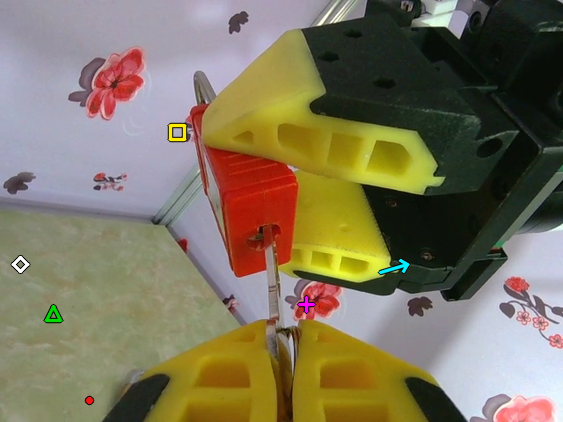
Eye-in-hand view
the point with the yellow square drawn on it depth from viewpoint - 25 inches.
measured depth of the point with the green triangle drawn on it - 16 inches.
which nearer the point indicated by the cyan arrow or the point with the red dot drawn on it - The point indicated by the cyan arrow.
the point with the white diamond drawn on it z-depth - 16 inches.
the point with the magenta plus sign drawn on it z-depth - 26 inches.
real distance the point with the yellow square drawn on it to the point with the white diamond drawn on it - 13 inches.
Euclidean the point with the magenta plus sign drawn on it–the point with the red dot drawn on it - 16 inches.
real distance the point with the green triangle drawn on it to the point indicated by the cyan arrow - 17 inches.
